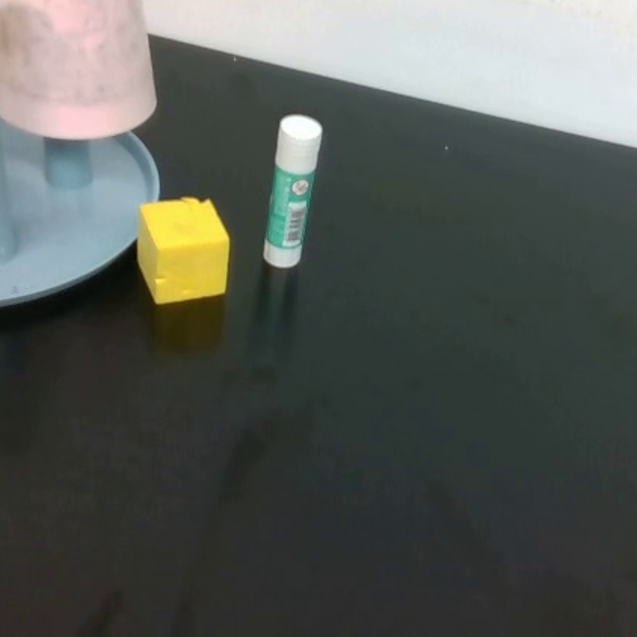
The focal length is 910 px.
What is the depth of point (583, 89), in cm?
54.3
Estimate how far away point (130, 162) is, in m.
0.426
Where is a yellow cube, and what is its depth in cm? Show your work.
Position in the image: (181, 240)
Opposite edges: (176, 201), (190, 298)
Span in pixels = sqrt((190 - 176)^2 + (298 - 201)^2) = 98 px
Actual span: about 4.1 cm
Depth = focal length * actual span / span in pixels = 910 * 4.1 / 98 = 38.1 cm
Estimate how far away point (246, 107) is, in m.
0.495
